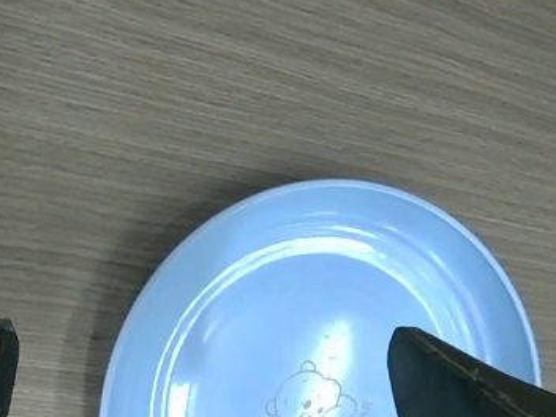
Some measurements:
**Question:** Could you estimate how far the spot at (x=155, y=259) is from the camera? (in centimetres) Roughly is fine. Tell me briefly.
**Answer:** 25cm, roughly.

**Question:** How far does the blue plate located at (x=324, y=401) lie from the point of view of this shot? (in centimetres) Roughly is fine. Answer in a sentence.
**Answer:** The camera is 27cm from the blue plate located at (x=324, y=401).

**Question:** I need to know which is nearer the camera, the spot at (x=517, y=223) or the spot at (x=27, y=335). Tell me briefly.
**Answer:** Closer: the spot at (x=27, y=335)

**Question:** How far from the camera would you say the spot at (x=507, y=122) is? (in centimetres) Roughly is fine. Tell me briefly.
**Answer:** Depth: 33cm.

**Question:** depth from camera for the spot at (x=105, y=266)
(in centimetres) Roughly is fine. Answer in a sentence.
**Answer:** It's roughly 24cm from the lens.

**Question:** Checking: how far is the spot at (x=215, y=329) from my camera right now? (in centimetres) Roughly is fine. Answer in a sentence.
**Answer:** It's about 26cm away.

**Question:** Depth of the spot at (x=441, y=318) from the viewer? (in centimetres) Roughly is fine. Answer in a sentence.
**Answer:** Its depth is about 30cm.

